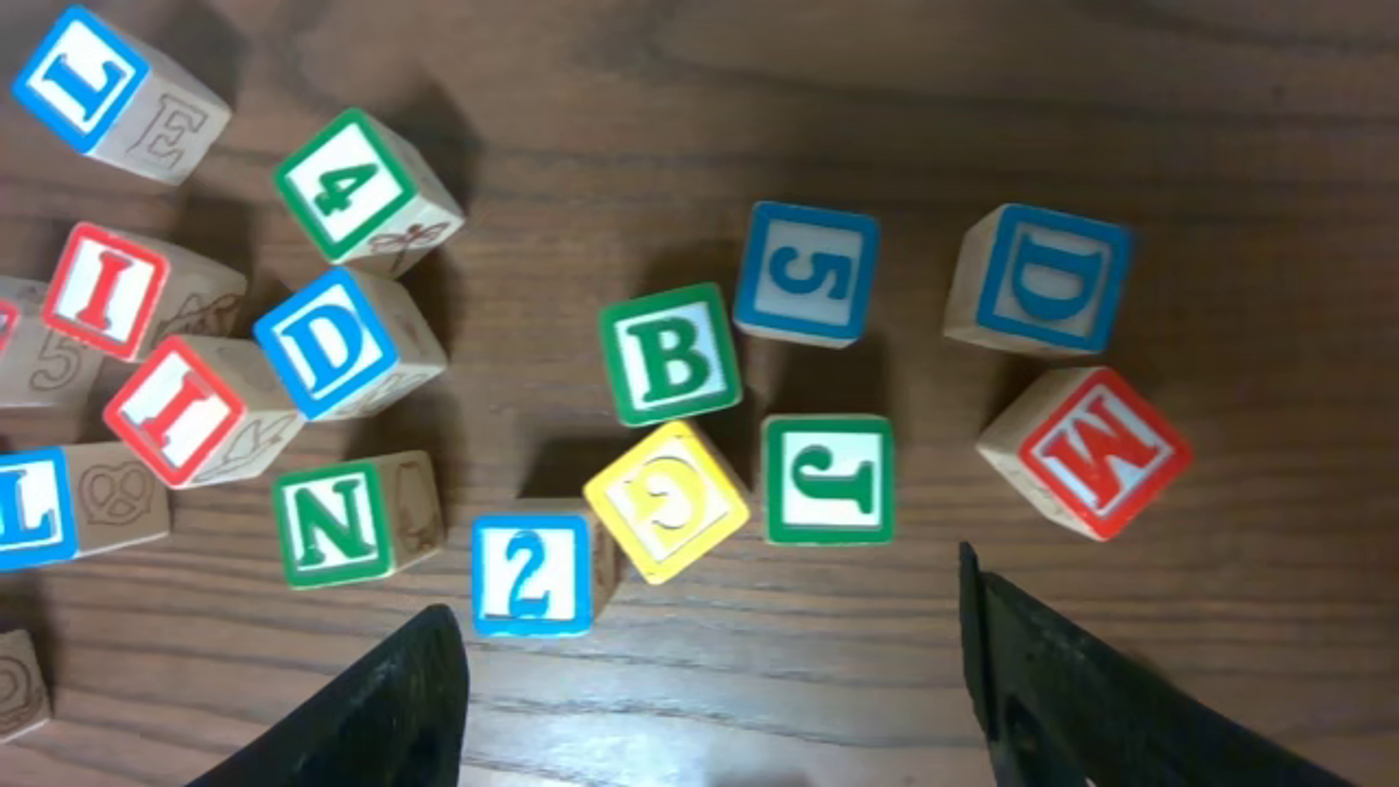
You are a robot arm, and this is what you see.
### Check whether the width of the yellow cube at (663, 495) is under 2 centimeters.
No

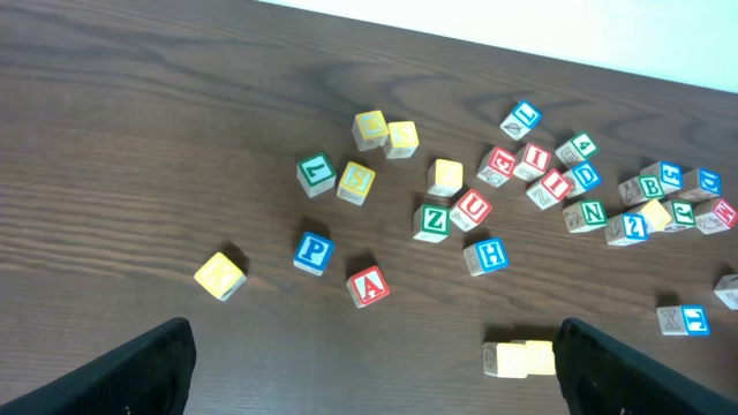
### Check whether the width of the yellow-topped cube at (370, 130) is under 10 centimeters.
Yes

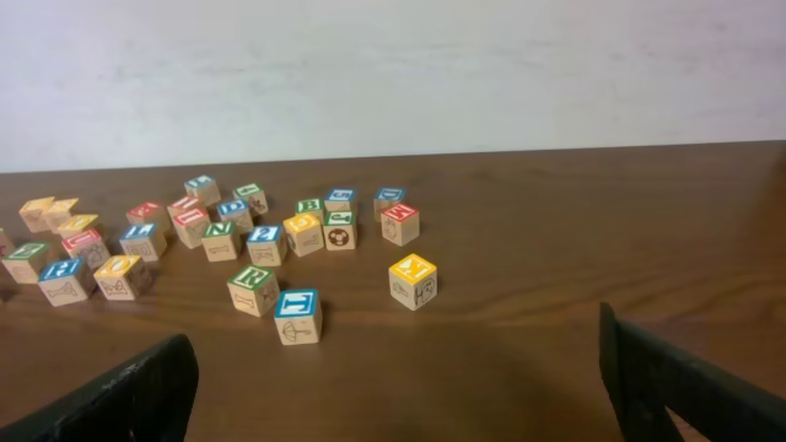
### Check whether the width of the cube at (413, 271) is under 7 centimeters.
Yes

